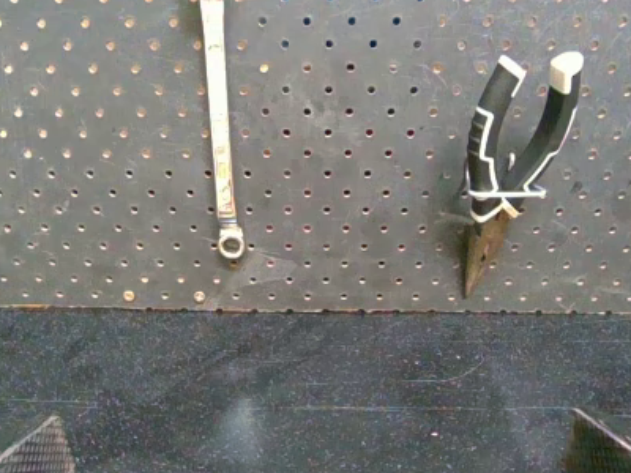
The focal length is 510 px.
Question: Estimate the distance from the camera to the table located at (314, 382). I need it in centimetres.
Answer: 31.3

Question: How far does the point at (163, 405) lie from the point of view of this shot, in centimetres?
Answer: 29.5

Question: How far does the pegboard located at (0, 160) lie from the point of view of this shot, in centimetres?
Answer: 33.3

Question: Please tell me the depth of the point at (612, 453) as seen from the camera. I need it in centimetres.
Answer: 7.8

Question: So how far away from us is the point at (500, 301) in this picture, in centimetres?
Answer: 37.3

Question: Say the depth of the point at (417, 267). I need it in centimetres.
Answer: 36.2

